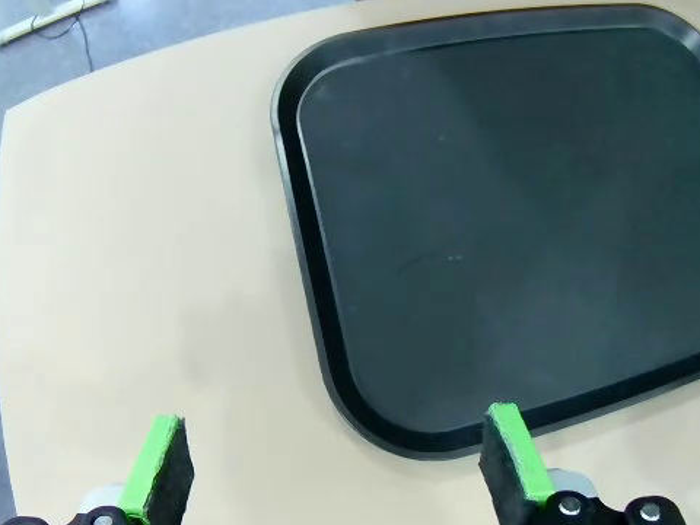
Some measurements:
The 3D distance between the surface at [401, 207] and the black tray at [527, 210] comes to 7.5 centimetres.
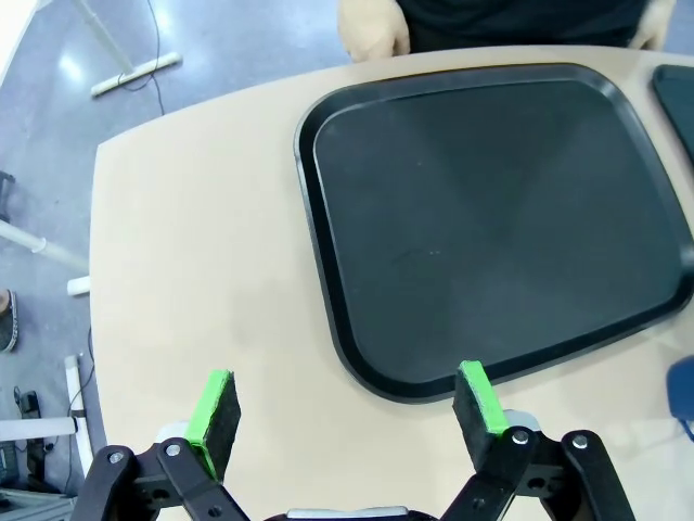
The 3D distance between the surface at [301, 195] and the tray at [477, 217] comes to 13.8 centimetres.
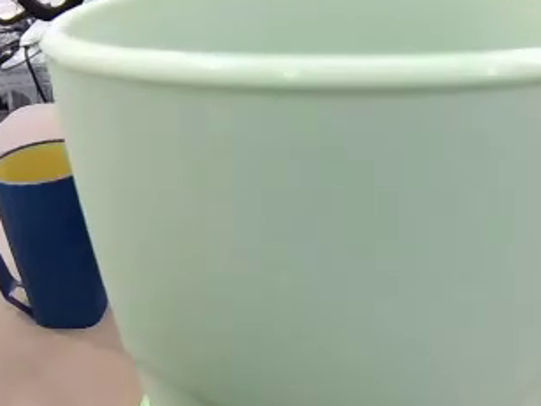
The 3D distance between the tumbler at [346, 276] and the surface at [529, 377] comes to 3.3 centimetres.
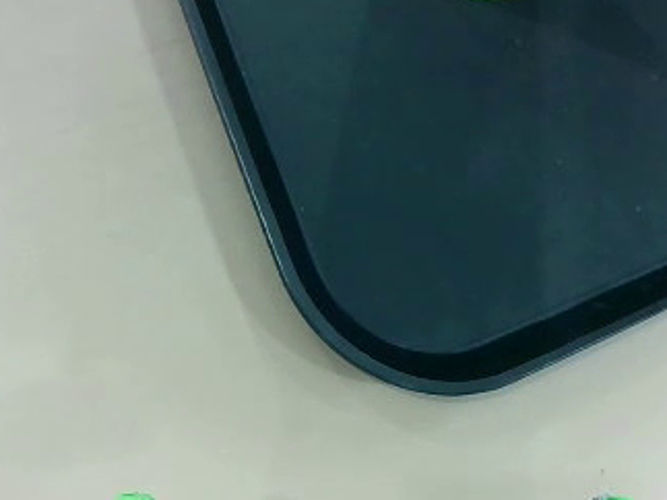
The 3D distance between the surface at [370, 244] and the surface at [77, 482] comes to 12.2 centimetres.
